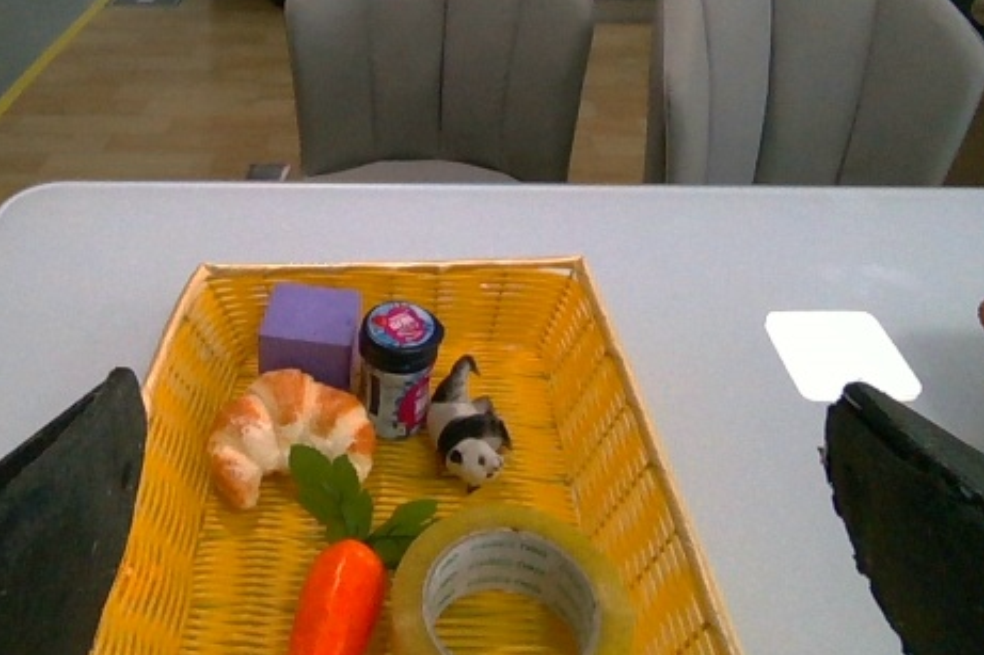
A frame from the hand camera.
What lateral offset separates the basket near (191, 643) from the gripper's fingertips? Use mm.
110 mm to the left
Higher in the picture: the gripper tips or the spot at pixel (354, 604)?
the gripper tips
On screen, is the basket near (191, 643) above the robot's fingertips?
no
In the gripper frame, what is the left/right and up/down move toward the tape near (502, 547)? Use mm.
42 mm to the right, 276 mm down
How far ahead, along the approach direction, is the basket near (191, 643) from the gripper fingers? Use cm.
17.6 cm
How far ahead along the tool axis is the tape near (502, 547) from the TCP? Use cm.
20.6 cm
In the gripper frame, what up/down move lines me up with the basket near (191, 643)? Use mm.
309 mm down
